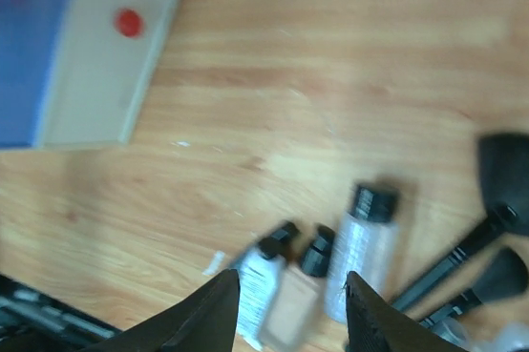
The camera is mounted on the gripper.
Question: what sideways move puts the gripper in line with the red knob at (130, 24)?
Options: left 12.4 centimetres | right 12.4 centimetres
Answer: left 12.4 centimetres

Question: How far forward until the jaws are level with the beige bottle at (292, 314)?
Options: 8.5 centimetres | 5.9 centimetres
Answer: 5.9 centimetres

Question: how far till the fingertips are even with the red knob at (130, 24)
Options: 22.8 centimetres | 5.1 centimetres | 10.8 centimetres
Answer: 22.8 centimetres

